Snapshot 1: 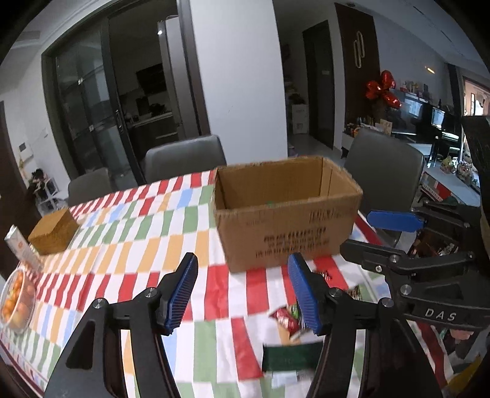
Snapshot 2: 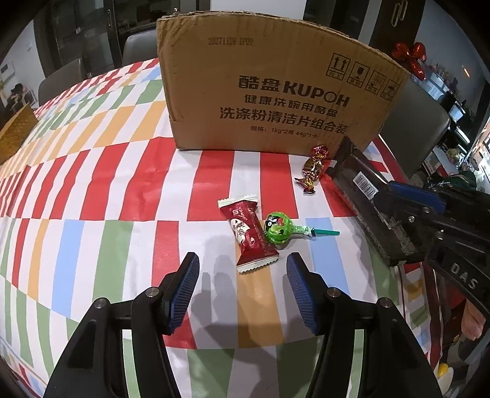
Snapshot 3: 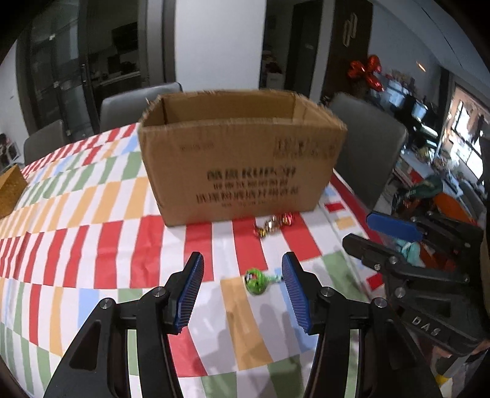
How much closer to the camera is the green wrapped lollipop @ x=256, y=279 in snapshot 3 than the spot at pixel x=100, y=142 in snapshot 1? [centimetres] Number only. 112
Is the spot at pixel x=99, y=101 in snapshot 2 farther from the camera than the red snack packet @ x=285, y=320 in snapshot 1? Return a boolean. true
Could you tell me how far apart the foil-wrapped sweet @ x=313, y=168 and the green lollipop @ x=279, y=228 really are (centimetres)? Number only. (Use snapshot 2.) 9
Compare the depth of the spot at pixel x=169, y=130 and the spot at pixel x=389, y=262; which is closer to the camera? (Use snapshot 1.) spot at pixel x=389, y=262
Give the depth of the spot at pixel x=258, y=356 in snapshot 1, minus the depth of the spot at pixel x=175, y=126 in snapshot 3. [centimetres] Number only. 6
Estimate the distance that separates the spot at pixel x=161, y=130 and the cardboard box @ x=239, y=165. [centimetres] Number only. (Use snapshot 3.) 9
